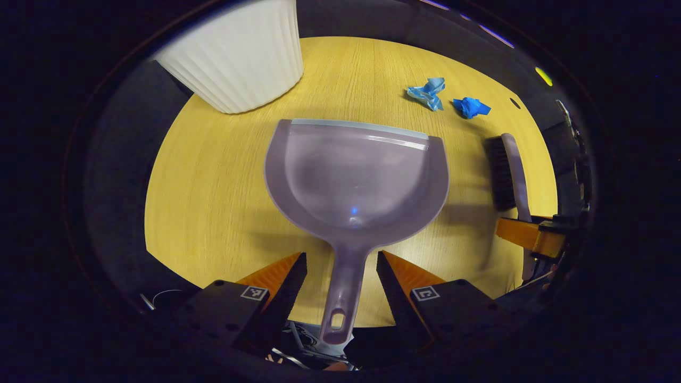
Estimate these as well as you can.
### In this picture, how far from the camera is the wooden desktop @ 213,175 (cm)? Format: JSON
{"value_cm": 18.8}

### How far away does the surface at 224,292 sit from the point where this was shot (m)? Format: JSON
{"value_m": 0.061}

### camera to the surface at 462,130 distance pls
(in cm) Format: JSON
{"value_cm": 20.9}

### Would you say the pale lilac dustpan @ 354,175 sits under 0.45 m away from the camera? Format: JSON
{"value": true}

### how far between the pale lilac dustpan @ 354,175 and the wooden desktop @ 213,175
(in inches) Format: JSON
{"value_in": 7.6}

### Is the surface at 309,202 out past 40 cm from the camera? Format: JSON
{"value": false}

